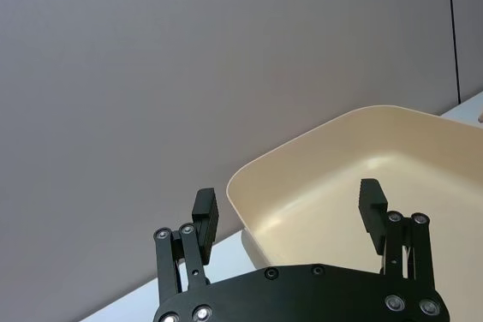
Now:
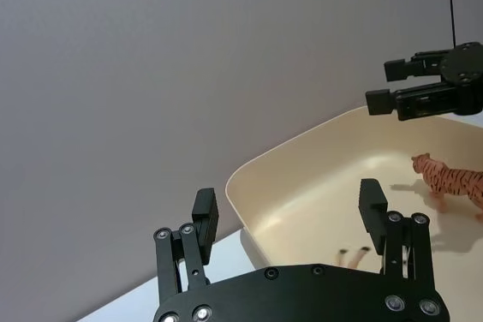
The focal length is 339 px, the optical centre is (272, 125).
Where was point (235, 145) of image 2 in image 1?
[236, 145]
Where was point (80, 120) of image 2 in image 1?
[82, 121]
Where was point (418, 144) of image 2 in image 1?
[419, 145]
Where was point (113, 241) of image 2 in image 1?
[115, 241]
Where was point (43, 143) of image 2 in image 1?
[45, 144]
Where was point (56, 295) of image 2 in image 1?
[58, 295]
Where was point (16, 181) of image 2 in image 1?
[19, 182]
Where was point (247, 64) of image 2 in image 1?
[248, 65]
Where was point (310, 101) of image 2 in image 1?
[311, 102]
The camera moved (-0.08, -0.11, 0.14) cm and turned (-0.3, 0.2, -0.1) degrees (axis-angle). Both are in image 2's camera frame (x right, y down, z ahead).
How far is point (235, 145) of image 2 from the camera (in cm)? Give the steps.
In image 1: (236, 145)
Lens distortion: small
Corrected for the turn = (236, 145) rotated by (0.3, -0.2, 0.1) degrees = (235, 143)
Parallax in y = 143 - 145 = -2 px, too small to triangulate
Estimated depth ≈ 39.9 cm
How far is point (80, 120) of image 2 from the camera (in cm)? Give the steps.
In image 1: (82, 121)
Lens distortion: small
Corrected for the turn = (82, 121) rotated by (0.3, -0.2, 0.1) degrees = (80, 119)
Parallax in y = 119 - 120 = -1 px, too small to triangulate
Estimated depth ≈ 31.9 cm
